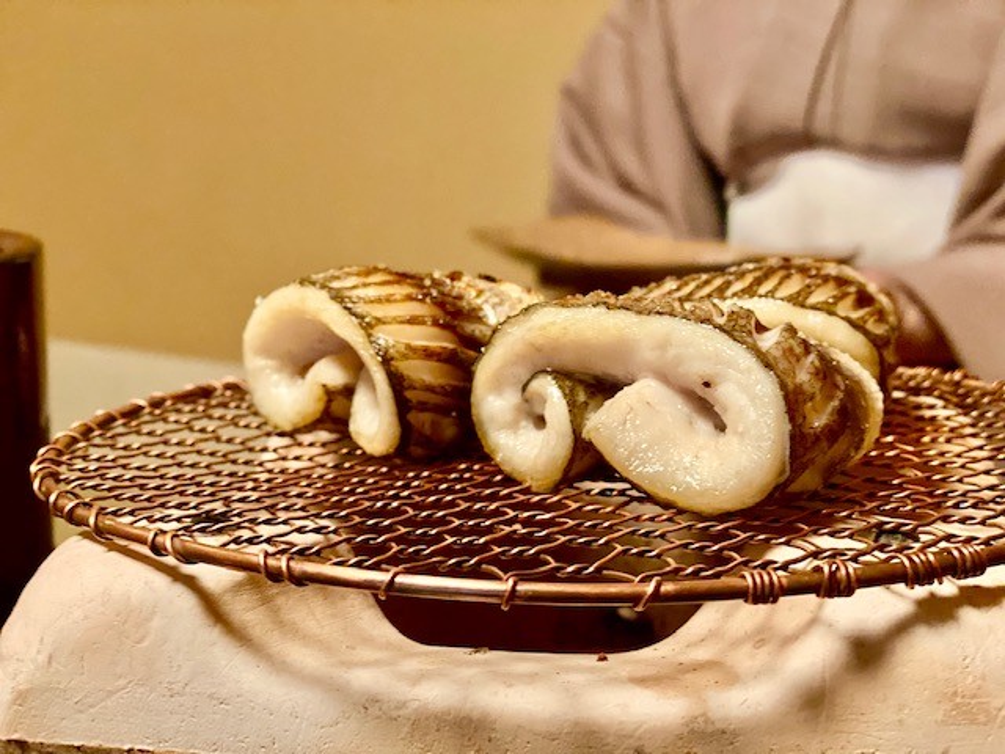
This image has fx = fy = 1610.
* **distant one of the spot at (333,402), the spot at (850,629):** The spot at (333,402)
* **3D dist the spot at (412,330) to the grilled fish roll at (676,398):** 2.6 inches
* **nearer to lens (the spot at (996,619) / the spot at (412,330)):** The spot at (996,619)
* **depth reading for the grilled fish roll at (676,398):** 12.6 inches
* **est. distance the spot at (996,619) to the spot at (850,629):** 1.1 inches
